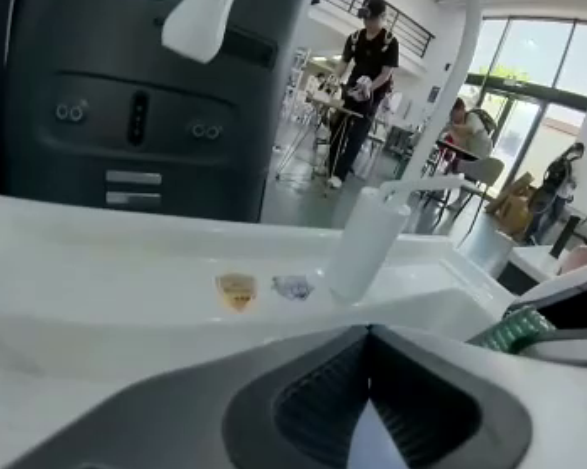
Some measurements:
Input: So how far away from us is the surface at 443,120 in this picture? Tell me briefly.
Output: 19 cm from the camera.
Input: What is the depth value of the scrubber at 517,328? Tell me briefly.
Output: The depth is 9 cm.
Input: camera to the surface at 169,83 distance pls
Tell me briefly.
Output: It's about 38 cm away.
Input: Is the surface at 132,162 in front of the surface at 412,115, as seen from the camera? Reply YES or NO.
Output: YES
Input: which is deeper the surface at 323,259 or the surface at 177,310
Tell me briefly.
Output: The farther one is the surface at 323,259.
